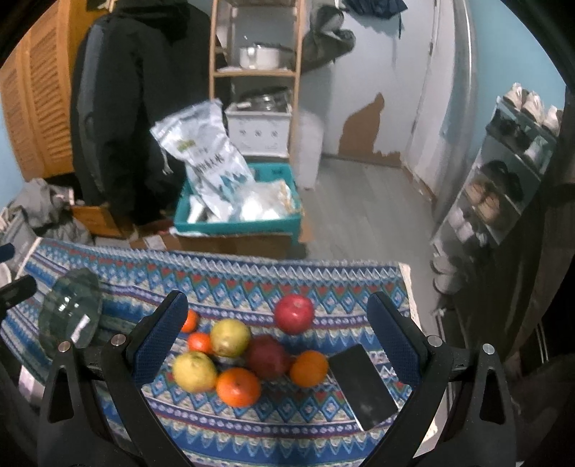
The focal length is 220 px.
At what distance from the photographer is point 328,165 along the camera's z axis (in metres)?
1.536

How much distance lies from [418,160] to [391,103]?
19.44 inches

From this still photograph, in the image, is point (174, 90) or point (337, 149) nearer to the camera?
point (174, 90)

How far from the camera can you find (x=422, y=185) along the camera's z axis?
141.5 centimetres

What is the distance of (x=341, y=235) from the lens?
1.052 metres

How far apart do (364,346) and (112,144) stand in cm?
78.9

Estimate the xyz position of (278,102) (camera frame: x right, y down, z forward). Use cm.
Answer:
(0.2, -49.4, 74.4)

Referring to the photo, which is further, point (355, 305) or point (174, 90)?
point (174, 90)

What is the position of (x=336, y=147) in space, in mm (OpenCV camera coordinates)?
(450, -651, 1572)

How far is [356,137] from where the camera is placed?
4.895 ft

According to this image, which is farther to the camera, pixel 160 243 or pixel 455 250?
pixel 455 250

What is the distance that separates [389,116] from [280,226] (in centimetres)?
138.8

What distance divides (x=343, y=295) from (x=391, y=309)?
35.4cm

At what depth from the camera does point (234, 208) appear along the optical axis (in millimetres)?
626

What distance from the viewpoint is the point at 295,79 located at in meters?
0.595

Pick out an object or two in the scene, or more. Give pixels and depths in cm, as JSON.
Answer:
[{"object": "black phone", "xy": [363, 386], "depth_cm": 28.5}, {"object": "dark red apple", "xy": [268, 355], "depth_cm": 28.9}, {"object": "big orange", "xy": [238, 387], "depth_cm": 25.6}, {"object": "yellow fruit", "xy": [229, 337], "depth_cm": 30.2}]

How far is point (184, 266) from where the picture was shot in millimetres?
432

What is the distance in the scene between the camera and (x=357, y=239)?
1.041 metres
